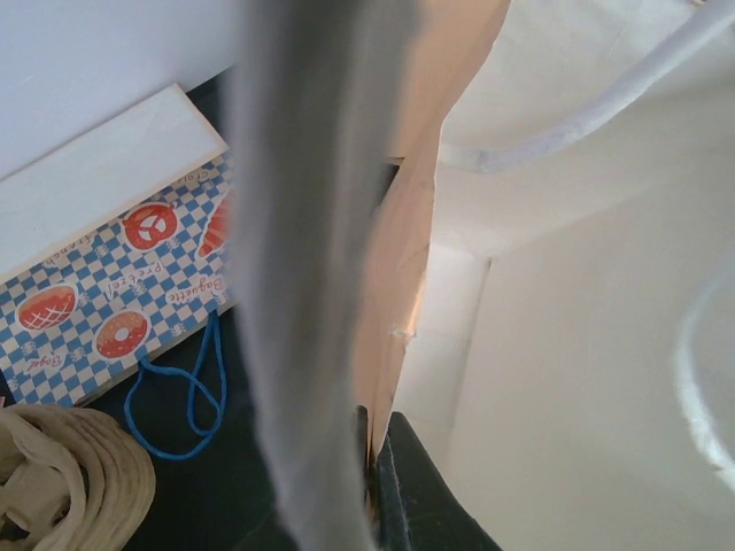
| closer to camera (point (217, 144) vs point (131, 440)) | point (131, 440) |
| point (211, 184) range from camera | 45.1 cm |
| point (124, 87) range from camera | 48.4 cm |
